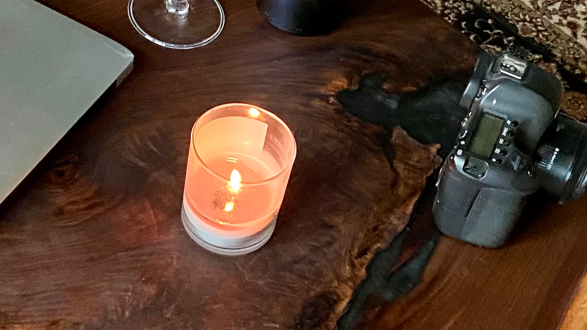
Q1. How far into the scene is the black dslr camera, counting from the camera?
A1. 1064 millimeters

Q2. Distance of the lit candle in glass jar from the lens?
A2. 1075 millimeters

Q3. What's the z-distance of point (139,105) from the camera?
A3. 1165 millimeters

